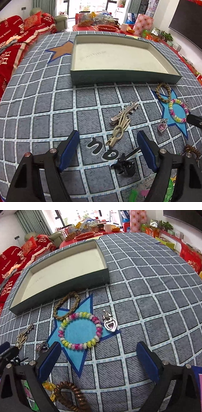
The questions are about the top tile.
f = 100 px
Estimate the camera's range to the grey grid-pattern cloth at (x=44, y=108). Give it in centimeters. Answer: 17.5 cm
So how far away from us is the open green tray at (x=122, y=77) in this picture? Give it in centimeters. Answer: 21.8 cm
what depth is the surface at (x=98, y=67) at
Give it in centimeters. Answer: 25.7 cm
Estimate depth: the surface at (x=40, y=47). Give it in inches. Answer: 12.8 in
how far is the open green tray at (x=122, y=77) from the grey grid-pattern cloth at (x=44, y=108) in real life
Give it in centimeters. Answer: 18.7 cm
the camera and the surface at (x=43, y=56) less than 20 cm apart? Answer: no
